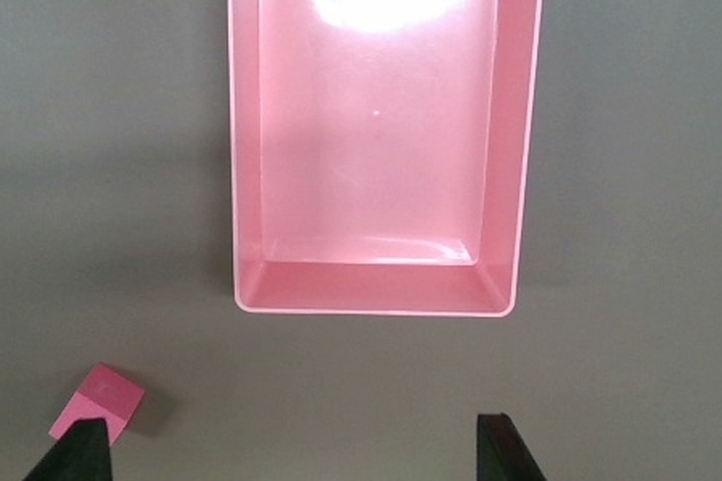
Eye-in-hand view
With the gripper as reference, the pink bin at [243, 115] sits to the left.
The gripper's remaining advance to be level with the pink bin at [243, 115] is 38cm.
